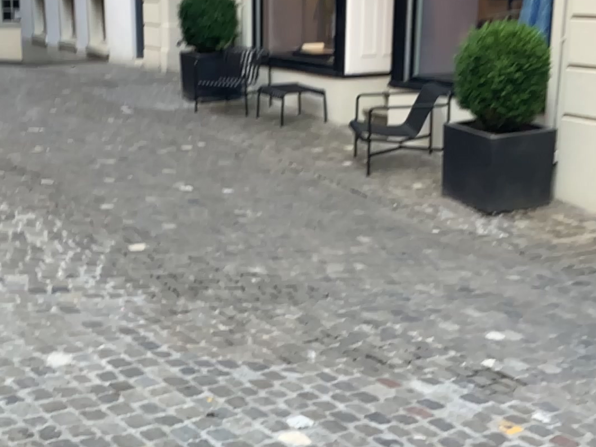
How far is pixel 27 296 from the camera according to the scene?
433 centimetres

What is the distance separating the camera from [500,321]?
4.82 meters

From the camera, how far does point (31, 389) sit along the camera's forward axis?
330cm

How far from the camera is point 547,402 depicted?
3.77m

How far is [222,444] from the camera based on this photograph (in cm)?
305

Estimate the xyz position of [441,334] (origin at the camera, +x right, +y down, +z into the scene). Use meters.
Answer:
(0.70, 0.54, 4.48)

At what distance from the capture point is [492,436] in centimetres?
339

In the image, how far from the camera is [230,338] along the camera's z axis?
13.3 ft

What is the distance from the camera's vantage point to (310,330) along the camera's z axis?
14.1 ft

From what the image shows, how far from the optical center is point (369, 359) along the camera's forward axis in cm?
402
